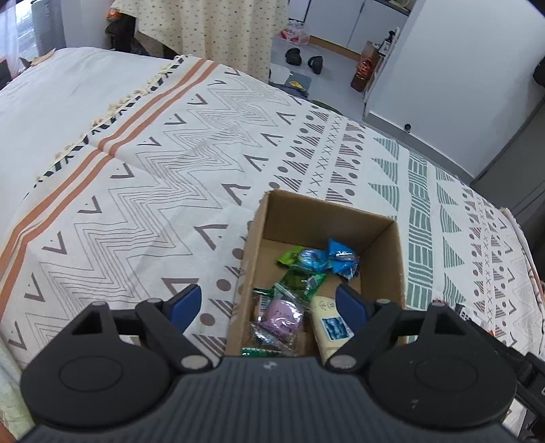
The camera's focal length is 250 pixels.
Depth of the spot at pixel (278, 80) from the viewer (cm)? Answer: 146.6 centimetres
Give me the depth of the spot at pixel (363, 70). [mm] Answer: 1487 millimetres
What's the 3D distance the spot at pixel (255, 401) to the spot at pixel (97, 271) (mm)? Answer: 311 millimetres
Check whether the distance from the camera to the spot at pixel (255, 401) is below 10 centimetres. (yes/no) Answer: yes
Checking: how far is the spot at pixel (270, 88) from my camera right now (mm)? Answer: 566 millimetres
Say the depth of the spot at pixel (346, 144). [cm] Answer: 50.2 centimetres
